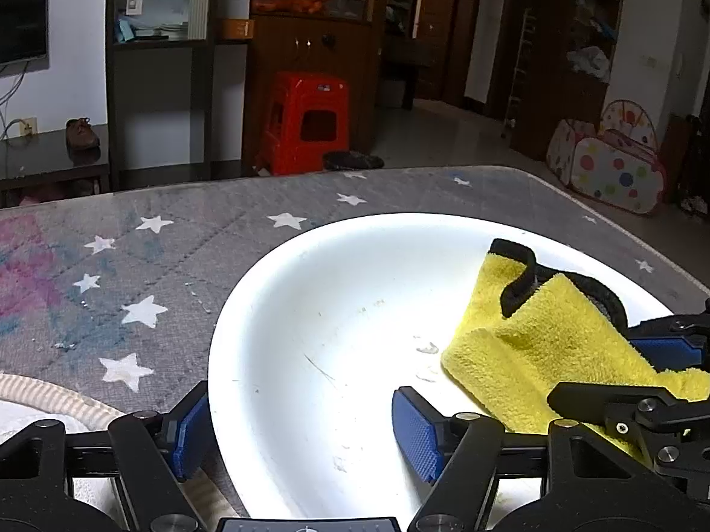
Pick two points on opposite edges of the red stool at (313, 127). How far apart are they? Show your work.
Physical span ≈ 38.8 cm
Edges: (267, 118), (348, 134)
Span in pixels = √((348 − 267)² + (134 − 118)²) = 83 px
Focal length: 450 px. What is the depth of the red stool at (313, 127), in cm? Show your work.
Distance = focal length × physical span / span in pixels = 450 × 38.8 / 83 = 210.4 cm
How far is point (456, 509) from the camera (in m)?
0.065
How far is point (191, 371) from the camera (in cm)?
18.5
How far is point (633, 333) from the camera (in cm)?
17.1
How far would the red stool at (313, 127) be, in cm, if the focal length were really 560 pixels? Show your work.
Distance = focal length × physical span / span in pixels = 560 × 38.8 / 83 = 261.8 cm
